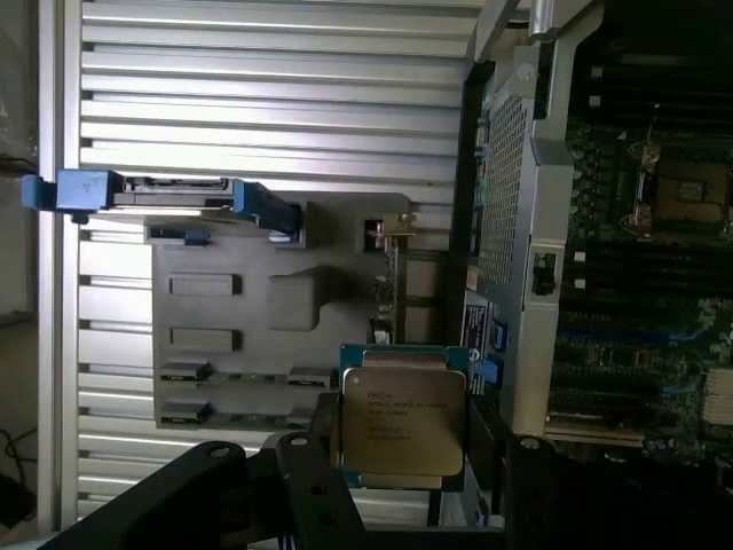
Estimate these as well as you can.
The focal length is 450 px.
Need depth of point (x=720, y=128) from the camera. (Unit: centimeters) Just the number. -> 34.3
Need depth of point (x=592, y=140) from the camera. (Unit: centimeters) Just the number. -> 34.8
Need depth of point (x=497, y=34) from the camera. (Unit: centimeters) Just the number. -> 26.8
